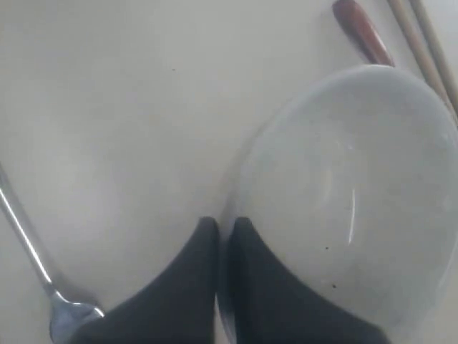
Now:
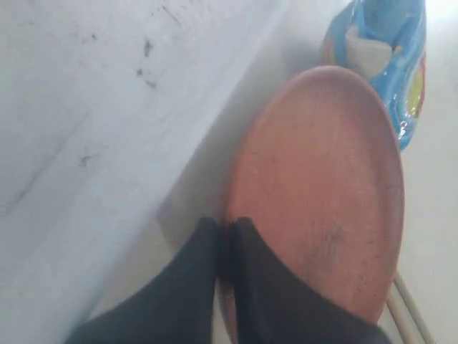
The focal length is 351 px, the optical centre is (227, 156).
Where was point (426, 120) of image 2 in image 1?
out of view
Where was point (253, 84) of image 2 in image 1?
out of view
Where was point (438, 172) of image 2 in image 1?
out of view
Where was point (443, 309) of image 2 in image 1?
out of view
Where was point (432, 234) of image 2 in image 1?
out of view
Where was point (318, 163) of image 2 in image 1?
out of view
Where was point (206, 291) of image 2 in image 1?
on the gripper
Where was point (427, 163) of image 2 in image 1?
out of view
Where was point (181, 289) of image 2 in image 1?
on the gripper
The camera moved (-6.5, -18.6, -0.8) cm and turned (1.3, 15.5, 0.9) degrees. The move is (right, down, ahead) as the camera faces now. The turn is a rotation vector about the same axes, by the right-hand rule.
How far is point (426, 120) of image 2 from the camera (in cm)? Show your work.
In image 1: out of view, so can't triangulate
Estimated depth: about 33.5 cm
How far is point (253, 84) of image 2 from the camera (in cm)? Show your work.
In image 1: out of view, so can't triangulate
Estimated depth: about 23.5 cm
